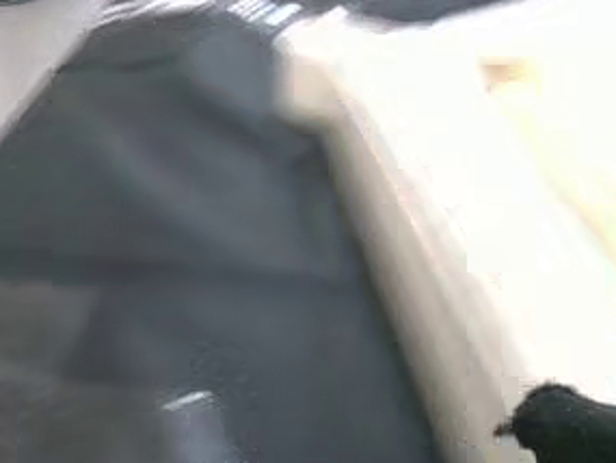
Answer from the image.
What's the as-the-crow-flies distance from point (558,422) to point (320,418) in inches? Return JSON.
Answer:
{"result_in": 5.8}
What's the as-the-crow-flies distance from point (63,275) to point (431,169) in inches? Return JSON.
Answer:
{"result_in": 5.2}
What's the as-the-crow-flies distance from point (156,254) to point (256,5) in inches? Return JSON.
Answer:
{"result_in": 13.4}
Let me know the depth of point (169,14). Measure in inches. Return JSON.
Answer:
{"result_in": 22.7}
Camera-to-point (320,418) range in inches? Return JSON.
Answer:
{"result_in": 9.6}
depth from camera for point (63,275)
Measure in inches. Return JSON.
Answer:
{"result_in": 11.7}
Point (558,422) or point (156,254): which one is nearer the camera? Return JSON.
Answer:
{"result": "point (558,422)"}
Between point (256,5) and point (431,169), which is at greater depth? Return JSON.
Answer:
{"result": "point (256,5)"}
